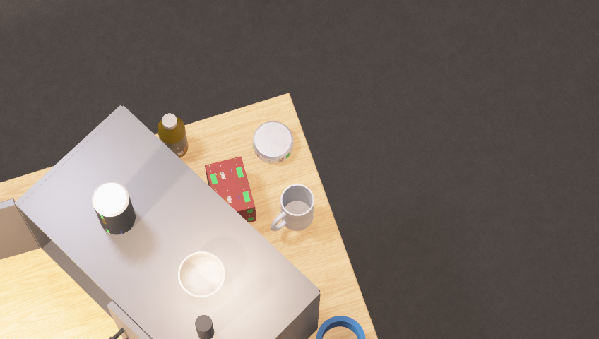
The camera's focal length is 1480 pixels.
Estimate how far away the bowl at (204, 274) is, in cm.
273.5
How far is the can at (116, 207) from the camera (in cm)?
260.0
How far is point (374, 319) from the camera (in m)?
3.860
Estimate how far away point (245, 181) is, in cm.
297.9
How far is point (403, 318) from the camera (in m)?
3.861
